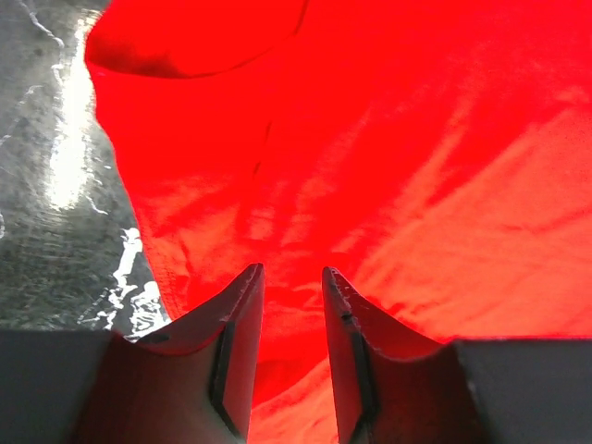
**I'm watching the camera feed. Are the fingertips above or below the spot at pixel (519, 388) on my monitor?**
Above.

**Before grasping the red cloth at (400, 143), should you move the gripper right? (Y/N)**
Y.

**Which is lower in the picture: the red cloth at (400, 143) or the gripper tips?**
The gripper tips.

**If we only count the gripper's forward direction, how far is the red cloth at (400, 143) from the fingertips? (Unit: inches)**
Roughly 3.5 in.

